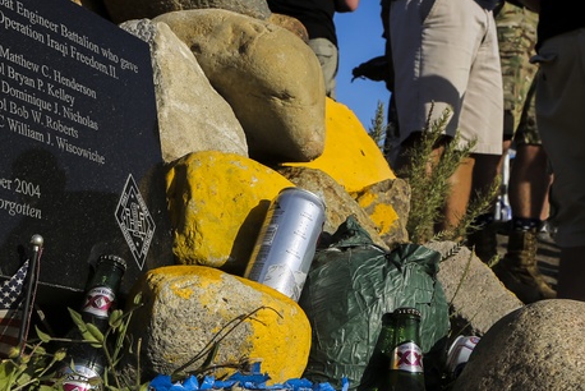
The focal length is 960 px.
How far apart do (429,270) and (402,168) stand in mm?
1762

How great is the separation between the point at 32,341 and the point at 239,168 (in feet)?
2.89

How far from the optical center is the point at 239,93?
3.83m

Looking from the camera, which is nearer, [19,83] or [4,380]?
[4,380]

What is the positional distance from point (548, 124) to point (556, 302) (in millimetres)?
1244

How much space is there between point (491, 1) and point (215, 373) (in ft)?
9.83

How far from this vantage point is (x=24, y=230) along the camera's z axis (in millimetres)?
2652

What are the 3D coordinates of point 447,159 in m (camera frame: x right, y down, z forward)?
(0.69, -0.17, 4.35)

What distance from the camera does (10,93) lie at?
106 inches

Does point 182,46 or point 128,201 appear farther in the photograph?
point 182,46

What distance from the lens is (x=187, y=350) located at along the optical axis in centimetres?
247

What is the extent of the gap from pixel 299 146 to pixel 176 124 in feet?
1.99

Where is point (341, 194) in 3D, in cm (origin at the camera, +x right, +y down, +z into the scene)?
(18, 0, 368)

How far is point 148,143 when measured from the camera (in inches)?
127

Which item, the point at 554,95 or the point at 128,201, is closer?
the point at 128,201

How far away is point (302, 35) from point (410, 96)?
1.02 m

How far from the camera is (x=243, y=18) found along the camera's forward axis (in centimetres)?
398

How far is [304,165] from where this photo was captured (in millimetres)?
4082

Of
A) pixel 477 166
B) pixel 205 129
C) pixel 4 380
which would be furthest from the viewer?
pixel 477 166

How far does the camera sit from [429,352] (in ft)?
9.77

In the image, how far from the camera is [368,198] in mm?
3997

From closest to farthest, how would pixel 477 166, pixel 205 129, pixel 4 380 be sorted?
pixel 4 380 < pixel 205 129 < pixel 477 166

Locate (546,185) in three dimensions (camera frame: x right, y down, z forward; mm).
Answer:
(1451, -60, 5623)
